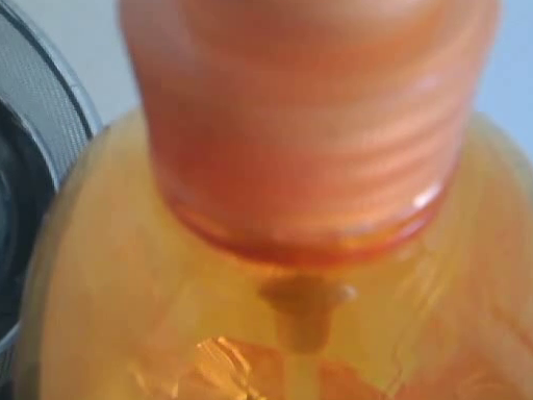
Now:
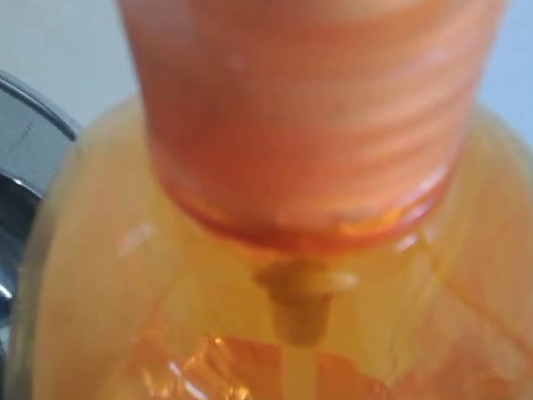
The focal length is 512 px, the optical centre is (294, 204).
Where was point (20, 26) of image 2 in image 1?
out of view
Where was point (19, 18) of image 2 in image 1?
out of view
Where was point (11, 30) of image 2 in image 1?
out of view
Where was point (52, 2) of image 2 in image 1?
out of view
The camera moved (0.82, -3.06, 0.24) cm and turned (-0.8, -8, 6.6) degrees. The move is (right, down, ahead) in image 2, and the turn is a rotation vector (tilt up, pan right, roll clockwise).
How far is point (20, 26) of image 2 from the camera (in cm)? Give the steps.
Match in image 1: out of view, so can't triangulate
Depth ≈ 32.5 cm
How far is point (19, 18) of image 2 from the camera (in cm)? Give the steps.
Match in image 1: out of view, so can't triangulate
Depth ≈ 32.8 cm
